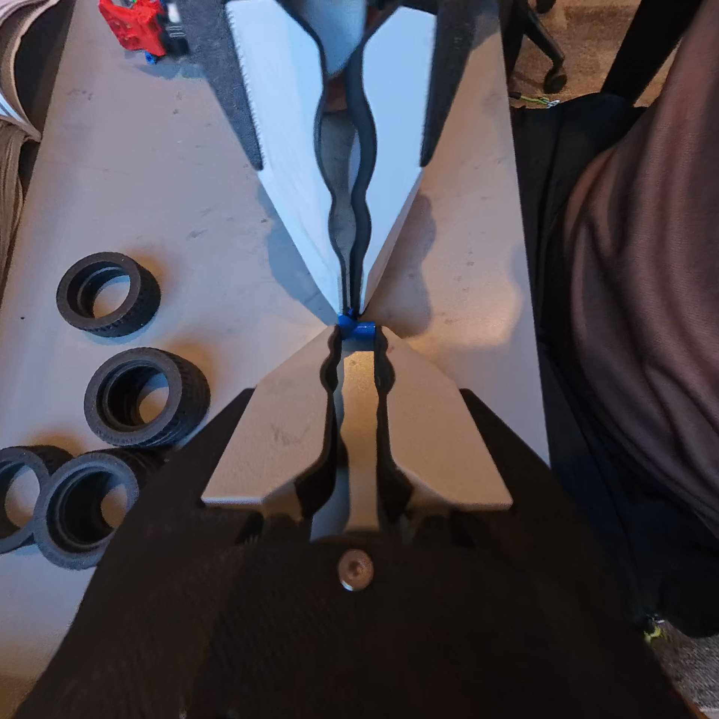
Question: I want the one farther from the camera, the surface at [464, 87] or the surface at [660, 376].
Answer: the surface at [464, 87]

Question: how far away is the surface at [296, 487] from the camera in this shot
Answer: 67 mm

Question: what depth is the surface at [537, 215] at
Answer: 262 mm

Question: does the surface at [652, 20] sit closer to the lens than the surface at [110, 224] does
Answer: no

Question: If I'm looking through this camera, how far away is the surface at [157, 316]?
Answer: 159 mm

Question: How much is the distance from the surface at [157, 316] to the surface at [660, 376]?
Answer: 275 mm

Question: Work out how far the surface at [652, 20] is from the surface at [296, 487].
Answer: 499 mm

